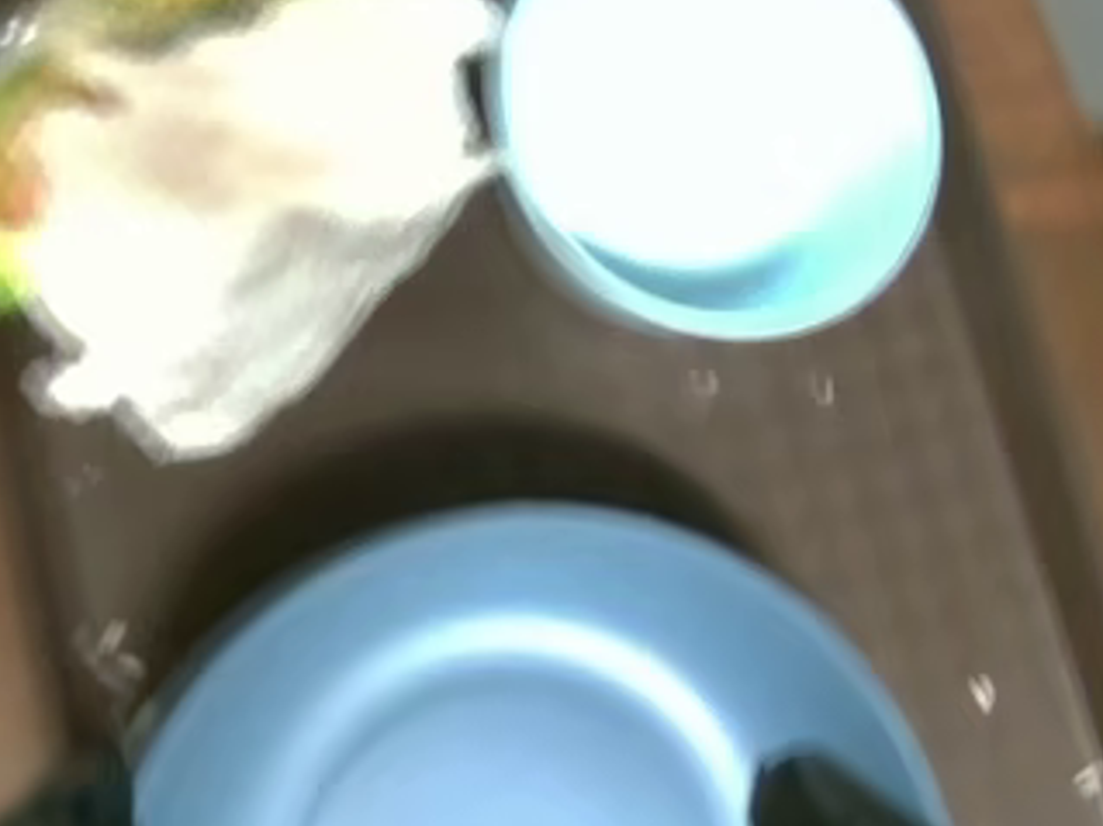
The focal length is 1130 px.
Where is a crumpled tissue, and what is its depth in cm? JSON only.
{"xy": [243, 202], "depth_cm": 29.2}
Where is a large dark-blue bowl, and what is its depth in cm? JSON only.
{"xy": [499, 668], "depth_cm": 30.2}
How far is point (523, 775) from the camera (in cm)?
30.1
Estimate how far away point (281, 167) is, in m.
0.294
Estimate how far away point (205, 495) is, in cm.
30.4
